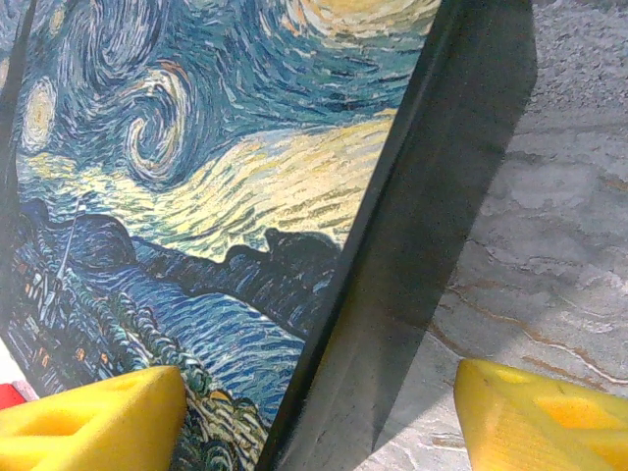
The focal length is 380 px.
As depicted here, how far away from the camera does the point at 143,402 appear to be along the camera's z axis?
2.95 inches

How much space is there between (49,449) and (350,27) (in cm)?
9.2

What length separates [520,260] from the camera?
0.13 meters

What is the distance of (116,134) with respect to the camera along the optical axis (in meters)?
0.13

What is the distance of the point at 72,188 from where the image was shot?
144 millimetres

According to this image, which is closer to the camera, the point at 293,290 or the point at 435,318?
the point at 293,290

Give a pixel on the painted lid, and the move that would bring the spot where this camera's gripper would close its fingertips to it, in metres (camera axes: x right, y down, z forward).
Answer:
(196, 167), offset (-0.033, -0.054, 0.010)

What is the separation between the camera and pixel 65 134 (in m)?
0.15

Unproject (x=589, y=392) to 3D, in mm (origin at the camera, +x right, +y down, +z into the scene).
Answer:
(52, 30, 73)

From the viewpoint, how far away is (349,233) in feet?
0.24

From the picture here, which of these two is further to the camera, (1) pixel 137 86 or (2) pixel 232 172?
(1) pixel 137 86

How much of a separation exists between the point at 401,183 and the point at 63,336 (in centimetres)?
12.7

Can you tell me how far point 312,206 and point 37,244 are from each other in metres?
0.14

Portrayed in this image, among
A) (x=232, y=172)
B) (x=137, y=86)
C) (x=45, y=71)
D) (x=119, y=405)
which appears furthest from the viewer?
(x=45, y=71)

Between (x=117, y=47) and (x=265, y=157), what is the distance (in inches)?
3.38

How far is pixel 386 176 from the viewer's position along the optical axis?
0.238ft

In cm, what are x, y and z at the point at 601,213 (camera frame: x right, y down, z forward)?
(9.0, -0.7, 11.9)

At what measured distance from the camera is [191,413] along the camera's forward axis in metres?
0.09
